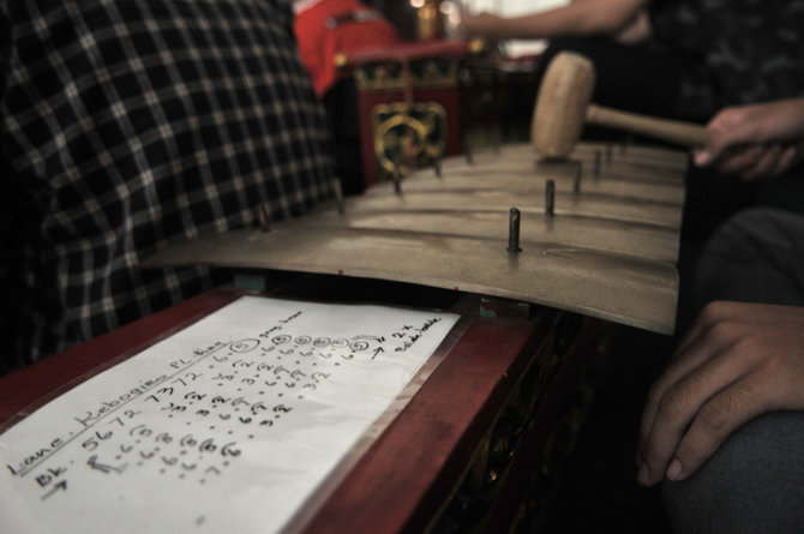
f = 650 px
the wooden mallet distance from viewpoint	24 in
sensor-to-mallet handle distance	26 in
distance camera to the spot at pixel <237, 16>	23 in
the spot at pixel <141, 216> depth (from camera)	19 in
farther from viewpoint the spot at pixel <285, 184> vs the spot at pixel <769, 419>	The spot at pixel <285, 184>
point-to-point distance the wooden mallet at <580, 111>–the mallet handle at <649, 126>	4 in
